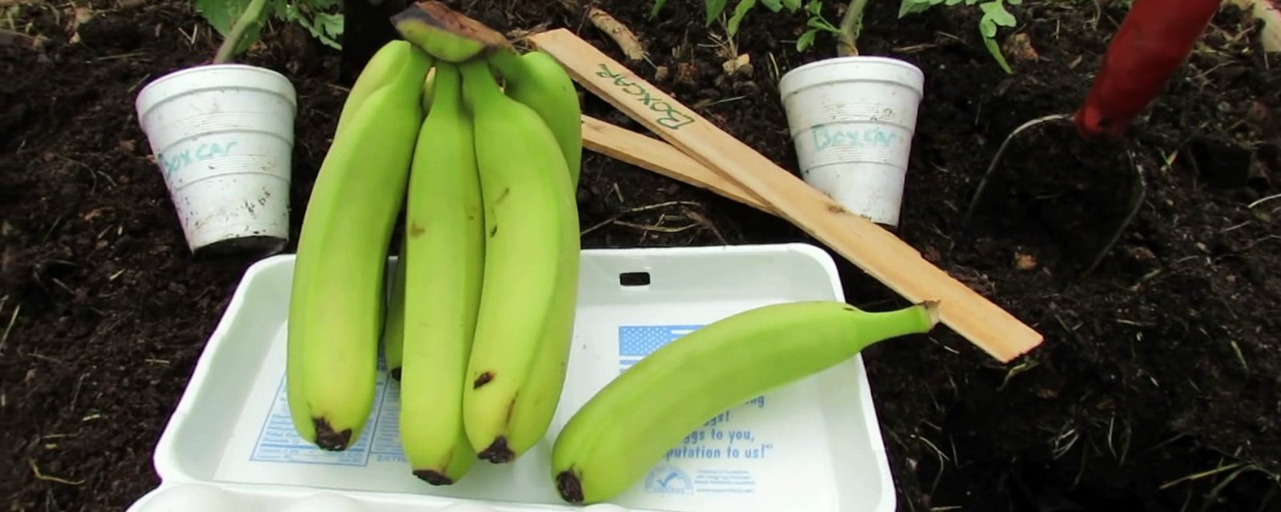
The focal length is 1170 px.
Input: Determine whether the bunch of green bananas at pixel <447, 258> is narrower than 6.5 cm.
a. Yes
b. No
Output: b.
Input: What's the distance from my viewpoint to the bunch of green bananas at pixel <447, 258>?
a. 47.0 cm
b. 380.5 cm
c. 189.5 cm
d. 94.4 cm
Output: a.
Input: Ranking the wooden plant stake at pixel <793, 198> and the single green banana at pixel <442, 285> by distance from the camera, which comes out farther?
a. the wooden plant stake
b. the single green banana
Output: a.
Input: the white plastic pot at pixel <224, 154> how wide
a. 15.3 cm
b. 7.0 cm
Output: b.
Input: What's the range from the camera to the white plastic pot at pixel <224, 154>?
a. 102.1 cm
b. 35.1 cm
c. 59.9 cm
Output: c.
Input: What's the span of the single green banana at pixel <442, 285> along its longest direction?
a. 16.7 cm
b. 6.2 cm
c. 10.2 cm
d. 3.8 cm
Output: a.
